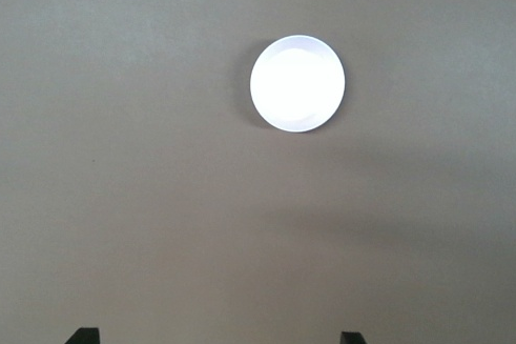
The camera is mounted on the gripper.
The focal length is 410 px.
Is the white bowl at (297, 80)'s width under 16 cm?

Yes.

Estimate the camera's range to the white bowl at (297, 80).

The depth is 21.8 in.

